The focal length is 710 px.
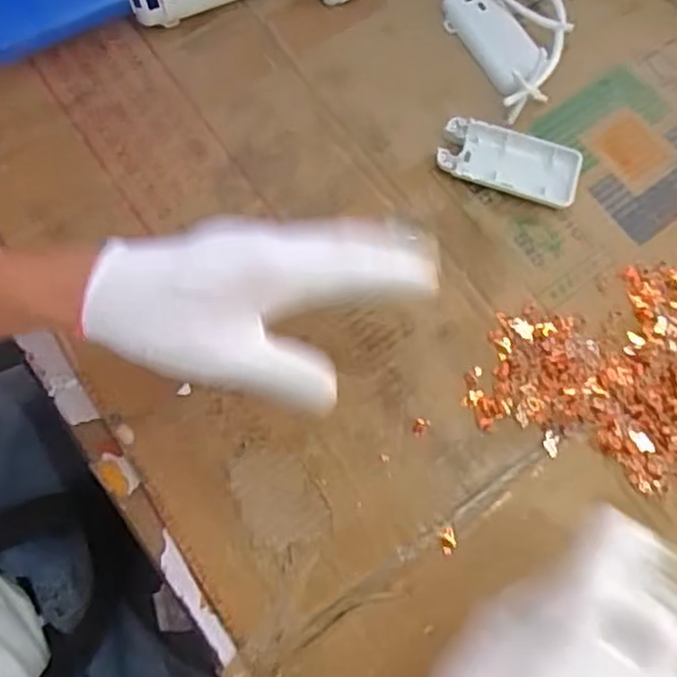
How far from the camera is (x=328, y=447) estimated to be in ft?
1.445

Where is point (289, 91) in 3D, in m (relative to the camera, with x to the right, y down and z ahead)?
(-0.035, -0.177, 0.490)

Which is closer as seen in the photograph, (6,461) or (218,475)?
(218,475)

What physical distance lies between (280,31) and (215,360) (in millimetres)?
295

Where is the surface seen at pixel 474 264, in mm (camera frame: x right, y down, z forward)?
(90, -50, 468)

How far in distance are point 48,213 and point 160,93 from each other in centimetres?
11.3

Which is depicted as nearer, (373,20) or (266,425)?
(266,425)

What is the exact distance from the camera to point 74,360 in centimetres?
44.6

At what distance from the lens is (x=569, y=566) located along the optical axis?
0.324m

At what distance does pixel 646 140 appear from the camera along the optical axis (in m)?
0.494

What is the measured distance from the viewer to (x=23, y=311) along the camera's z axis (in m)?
0.345

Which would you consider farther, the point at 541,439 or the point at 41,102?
the point at 41,102

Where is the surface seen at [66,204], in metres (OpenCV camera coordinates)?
(-0.183, -0.091, 0.474)

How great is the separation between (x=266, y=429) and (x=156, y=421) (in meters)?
0.065

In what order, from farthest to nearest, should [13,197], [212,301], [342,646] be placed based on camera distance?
[13,197]
[342,646]
[212,301]

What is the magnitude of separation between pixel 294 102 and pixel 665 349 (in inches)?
11.67

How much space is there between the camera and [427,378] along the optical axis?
44.8 centimetres

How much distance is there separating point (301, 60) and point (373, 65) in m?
0.053

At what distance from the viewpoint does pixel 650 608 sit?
0.320 metres

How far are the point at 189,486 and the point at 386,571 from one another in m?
0.123

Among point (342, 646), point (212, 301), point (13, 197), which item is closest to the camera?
point (212, 301)

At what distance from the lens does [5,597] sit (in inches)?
19.35

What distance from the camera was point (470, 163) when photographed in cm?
47.8
